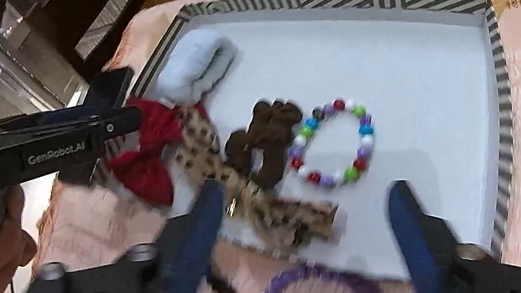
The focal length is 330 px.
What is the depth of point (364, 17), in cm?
30.4
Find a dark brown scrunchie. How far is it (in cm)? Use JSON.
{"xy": [269, 133], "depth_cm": 23.6}
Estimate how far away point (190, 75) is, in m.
0.288
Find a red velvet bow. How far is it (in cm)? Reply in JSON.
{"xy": [141, 171], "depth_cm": 25.9}
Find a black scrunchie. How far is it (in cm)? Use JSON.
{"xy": [221, 287], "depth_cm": 20.5}
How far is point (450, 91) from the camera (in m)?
0.243
